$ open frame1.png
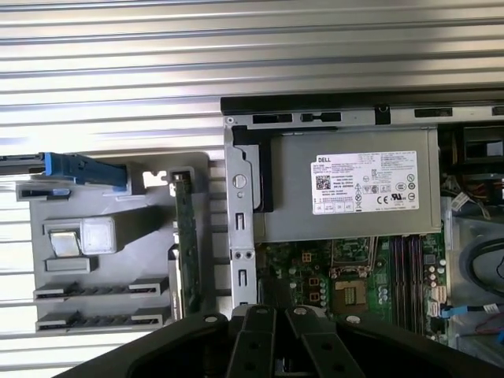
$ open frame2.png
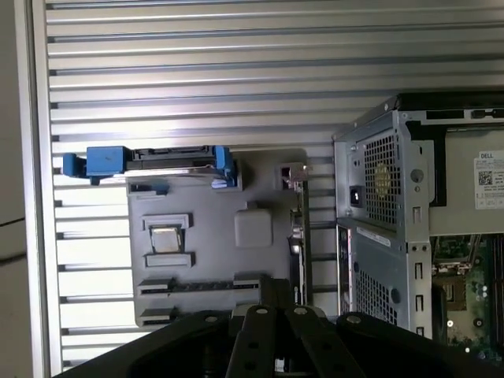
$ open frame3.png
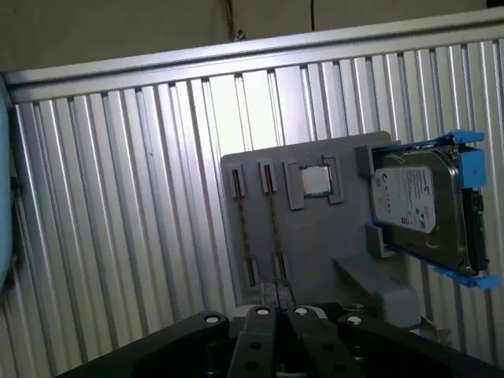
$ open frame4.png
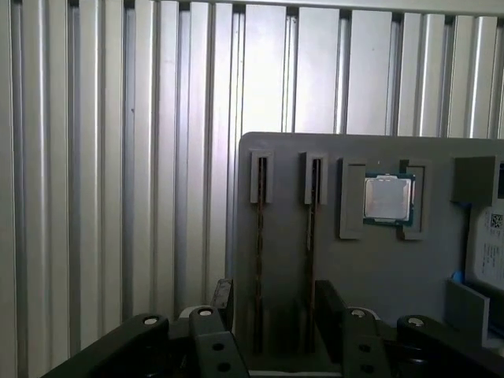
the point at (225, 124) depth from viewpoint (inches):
9.1
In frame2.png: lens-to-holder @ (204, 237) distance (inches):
14.6
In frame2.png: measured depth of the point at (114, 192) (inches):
14.8
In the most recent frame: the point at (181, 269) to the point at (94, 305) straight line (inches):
2.9
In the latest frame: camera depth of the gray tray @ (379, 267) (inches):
9.2
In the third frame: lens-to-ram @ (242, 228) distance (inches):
14.5
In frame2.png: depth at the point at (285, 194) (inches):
14.6
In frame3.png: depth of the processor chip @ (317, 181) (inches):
14.3
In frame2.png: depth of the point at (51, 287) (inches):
14.9
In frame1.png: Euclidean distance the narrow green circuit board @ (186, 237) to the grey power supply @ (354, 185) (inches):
7.0
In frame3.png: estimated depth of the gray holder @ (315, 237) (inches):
14.7
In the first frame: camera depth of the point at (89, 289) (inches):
14.4
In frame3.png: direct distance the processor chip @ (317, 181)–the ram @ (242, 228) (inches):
4.0
